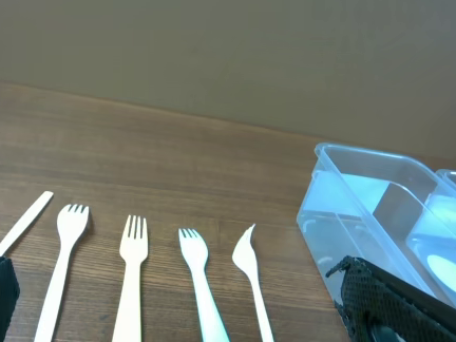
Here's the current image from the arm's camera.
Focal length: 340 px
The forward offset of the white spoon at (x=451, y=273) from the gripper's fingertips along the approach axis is 0.19 meters.
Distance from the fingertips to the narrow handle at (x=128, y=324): 0.19 meters.
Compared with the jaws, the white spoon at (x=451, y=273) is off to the right.
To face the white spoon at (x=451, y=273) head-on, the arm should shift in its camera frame down.
